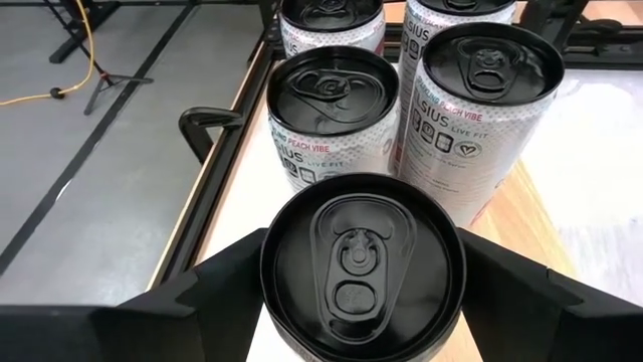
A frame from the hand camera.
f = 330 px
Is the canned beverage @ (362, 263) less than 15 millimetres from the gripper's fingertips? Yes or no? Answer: No.
